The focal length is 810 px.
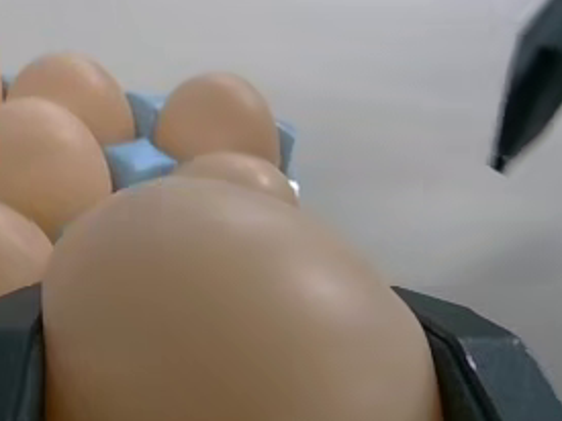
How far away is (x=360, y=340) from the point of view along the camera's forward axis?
0.077 m

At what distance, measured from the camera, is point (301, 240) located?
84 mm

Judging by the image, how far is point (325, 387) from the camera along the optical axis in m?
0.072

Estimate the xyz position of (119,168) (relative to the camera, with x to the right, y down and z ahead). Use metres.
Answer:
(-0.046, -0.012, 0.226)

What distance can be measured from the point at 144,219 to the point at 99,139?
0.541ft

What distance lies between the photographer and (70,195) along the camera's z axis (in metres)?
0.205

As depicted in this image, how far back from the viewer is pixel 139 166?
0.746ft

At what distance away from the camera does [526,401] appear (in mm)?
74

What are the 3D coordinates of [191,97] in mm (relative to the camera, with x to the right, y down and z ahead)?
(-28, -35, 249)

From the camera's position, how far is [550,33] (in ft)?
0.740

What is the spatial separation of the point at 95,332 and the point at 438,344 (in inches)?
1.35

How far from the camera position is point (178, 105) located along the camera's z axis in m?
0.250

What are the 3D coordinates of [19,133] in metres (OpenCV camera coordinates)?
(-0.069, -0.020, 0.206)

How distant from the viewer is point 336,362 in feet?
0.242

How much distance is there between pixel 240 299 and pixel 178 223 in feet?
0.038
